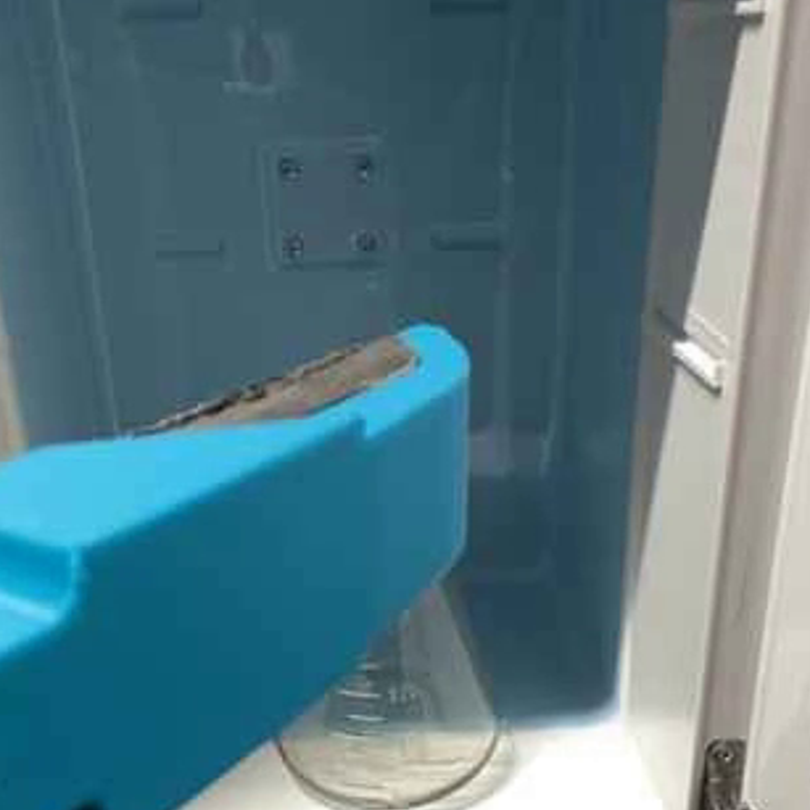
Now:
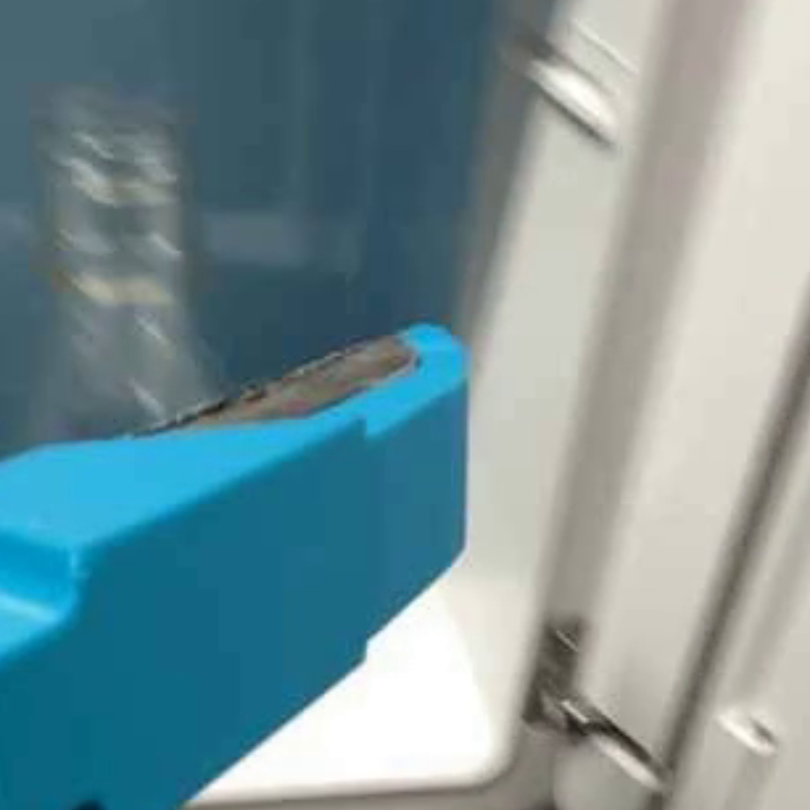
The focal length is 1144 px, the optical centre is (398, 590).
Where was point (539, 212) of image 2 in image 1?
[679, 440]
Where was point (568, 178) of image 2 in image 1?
[695, 418]
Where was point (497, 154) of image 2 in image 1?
[648, 398]
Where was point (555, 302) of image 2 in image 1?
[694, 503]
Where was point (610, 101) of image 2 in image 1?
[718, 364]
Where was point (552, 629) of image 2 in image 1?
[714, 754]
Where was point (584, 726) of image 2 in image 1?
out of view
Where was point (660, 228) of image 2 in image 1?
[762, 451]
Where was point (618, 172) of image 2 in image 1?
[727, 417]
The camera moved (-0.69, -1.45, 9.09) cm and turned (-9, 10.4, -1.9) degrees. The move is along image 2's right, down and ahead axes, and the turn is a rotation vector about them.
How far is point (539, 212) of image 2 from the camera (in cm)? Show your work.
Same point in image 1: (679, 440)
Lens distortion: small
Without the rotation = (679, 440) rotated by (9, -10.4, 1.9) degrees = (479, 265)
Shift in x = 479 - 539 = -60 px
Pixels from centre = 479 - 398 = 81 px
Depth = (focal length * move right - pixels from centre * move ahead) / shift = (1144 * (-0.69) - 81 * 9.09) / (-60) = (-789.36 - 736.29) / (-60) = -1525.65 / (-60) = 25.4 cm
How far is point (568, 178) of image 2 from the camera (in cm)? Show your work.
Same point in image 1: (695, 418)
Lens distortion: small
Without the rotation = (695, 418) rotated by (9, -10.4, 1.9) degrees = (496, 243)
Shift in x = 496 - 568 = -72 px
Pixels from centre = 496 - 398 = 98 px
Depth = (focal length * move right - pixels from centre * move ahead) / shift = (1144 * (-0.69) - 98 * 9.09) / (-72) = (-789.36 - 890.82) / (-72) = -1680.18 / (-72) = 23.3 cm
